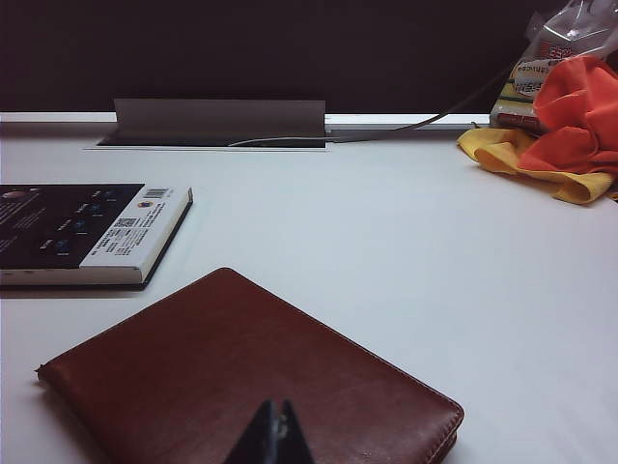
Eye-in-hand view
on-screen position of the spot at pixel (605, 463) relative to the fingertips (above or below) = below
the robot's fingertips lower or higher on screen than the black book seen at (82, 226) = lower
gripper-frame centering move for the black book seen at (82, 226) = left by 22.6 cm and down by 14.2 cm
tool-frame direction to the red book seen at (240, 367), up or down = down
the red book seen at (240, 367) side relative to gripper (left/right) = left
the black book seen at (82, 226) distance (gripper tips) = 40.6 cm
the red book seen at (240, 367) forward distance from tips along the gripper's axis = 12.8 cm
